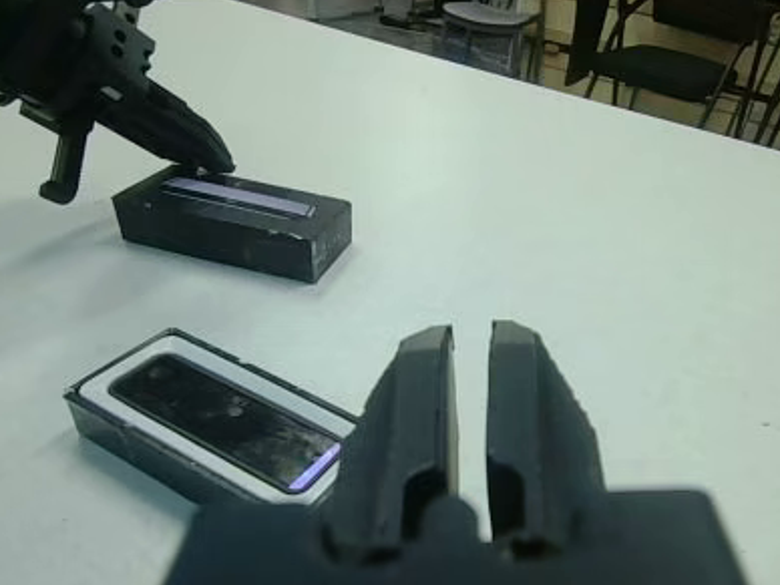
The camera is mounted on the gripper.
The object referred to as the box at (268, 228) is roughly 12.6 cm long.
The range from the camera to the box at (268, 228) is 31.2 cm.
